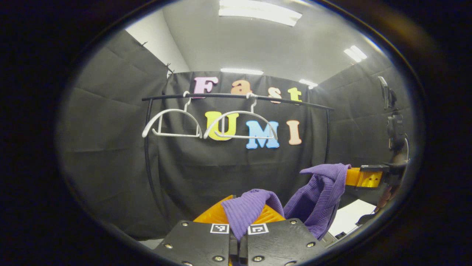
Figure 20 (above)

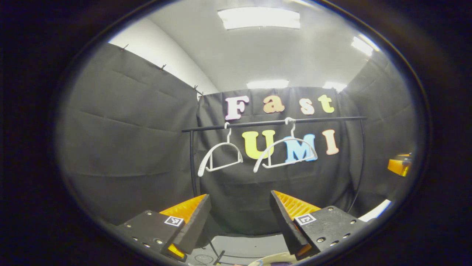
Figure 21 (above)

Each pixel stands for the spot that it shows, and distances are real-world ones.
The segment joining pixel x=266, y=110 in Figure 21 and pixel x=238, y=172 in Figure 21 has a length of 0.765 meters.
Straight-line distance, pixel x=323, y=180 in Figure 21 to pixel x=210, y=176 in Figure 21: 1.106 meters.
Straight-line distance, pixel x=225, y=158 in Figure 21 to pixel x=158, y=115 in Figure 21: 0.779 meters.
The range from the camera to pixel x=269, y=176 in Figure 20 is 0.995 meters.
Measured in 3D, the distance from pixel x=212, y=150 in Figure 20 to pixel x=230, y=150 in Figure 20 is 0.153 meters.
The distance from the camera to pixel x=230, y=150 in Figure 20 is 1.020 meters.
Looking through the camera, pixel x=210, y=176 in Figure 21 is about 1.084 meters away.
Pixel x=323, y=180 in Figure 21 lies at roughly 0.795 meters from the camera.
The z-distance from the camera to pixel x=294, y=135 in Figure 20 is 1.076 meters.
